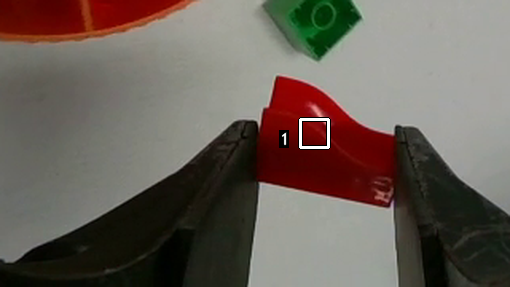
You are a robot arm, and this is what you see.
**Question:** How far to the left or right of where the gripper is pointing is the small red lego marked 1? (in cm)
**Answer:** Left by 0.2 cm.

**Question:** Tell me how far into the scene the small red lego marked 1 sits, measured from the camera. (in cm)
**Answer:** 13.5 cm.

